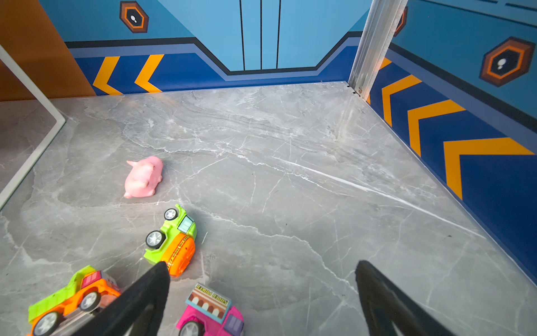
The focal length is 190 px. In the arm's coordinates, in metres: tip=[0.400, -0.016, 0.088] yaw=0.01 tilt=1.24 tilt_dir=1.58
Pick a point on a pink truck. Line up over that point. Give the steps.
Pink truck: at (209, 317)
Going straight down, the gripper lands at: (260, 303)
Error right in the picture ≈ -0.033 m
Error up in the picture ≈ -0.011 m
Picture right, in the arm's axes = (cos(yaw), sin(yaw)) = (cos(0.01), sin(0.01)) = (1.000, 0.010)
Picture up, in the arm's axes = (-sin(yaw), cos(yaw)) = (-0.010, 1.000)
Move = error right × picture right + error up × picture up = -0.033 × (1.000, 0.010) + (-0.011) × (-0.010, 1.000) = (-0.033, -0.011) m
Target = tip + move = (0.400, -0.016) + (-0.033, -0.011) = (0.367, -0.027) m
Length of the move = √((-0.033)² + (-0.011)²) = 0.035 m
Lined up already (within 0.02 m)? 0.035 ≥ 0.02, so no
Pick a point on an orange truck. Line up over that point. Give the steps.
Orange truck: at (92, 289)
Going straight down, the gripper lands at: (260, 303)
Error right in the picture ≈ -0.120 m
Error up in the picture ≈ 0.004 m
Picture right, in the arm's axes = (cos(yaw), sin(yaw)) = (cos(0.01), sin(0.01)) = (1.000, 0.010)
Picture up, in the arm's axes = (-sin(yaw), cos(yaw)) = (-0.010, 1.000)
Move = error right × picture right + error up × picture up = -0.120 × (1.000, 0.010) + 0.004 × (-0.010, 1.000) = (-0.120, 0.003) m
Target = tip + move = (0.400, -0.016) + (-0.120, 0.003) = (0.280, -0.013) m
Length of the move = √((-0.120)² + 0.003²) = 0.120 m
Lined up already (within 0.02 m)? 0.120 ≥ 0.02, so no
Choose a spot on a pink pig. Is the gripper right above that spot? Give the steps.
Pink pig: at (144, 177)
Going straight down, the gripper lands at: (260, 303)
Error right in the picture ≈ -0.124 m
Error up in the picture ≈ 0.102 m
Picture right, in the arm's axes = (cos(yaw), sin(yaw)) = (cos(0.01), sin(0.01)) = (1.000, 0.010)
Picture up, in the arm's axes = (-sin(yaw), cos(yaw)) = (-0.010, 1.000)
Move = error right × picture right + error up × picture up = -0.124 × (1.000, 0.010) + 0.102 × (-0.010, 1.000) = (-0.125, 0.101) m
Target = tip + move = (0.400, -0.016) + (-0.125, 0.101) = (0.275, 0.085) m
Length of the move = √((-0.125)² + 0.101²) = 0.161 m
Lined up (within 0.02 m)? 0.161 ≥ 0.02, so no
